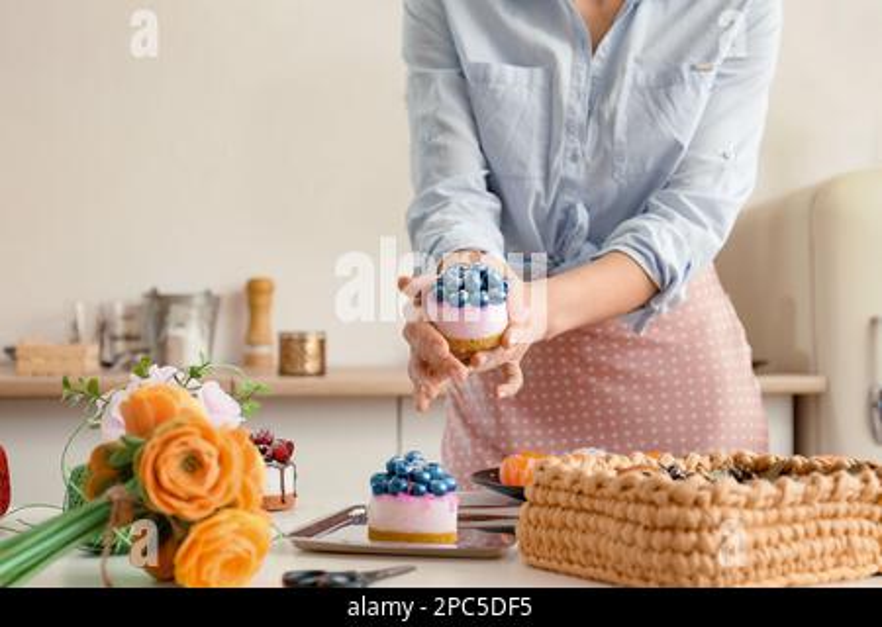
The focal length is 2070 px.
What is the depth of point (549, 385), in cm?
264.7
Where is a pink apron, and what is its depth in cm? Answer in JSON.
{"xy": [620, 390], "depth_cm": 267.5}
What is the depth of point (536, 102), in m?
2.545
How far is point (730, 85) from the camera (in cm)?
255.8
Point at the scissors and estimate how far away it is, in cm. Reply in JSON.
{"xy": [340, 577], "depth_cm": 162.8}
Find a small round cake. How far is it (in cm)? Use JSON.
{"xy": [469, 308], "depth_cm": 203.7}
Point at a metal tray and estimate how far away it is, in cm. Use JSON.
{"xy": [355, 537], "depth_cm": 184.2}
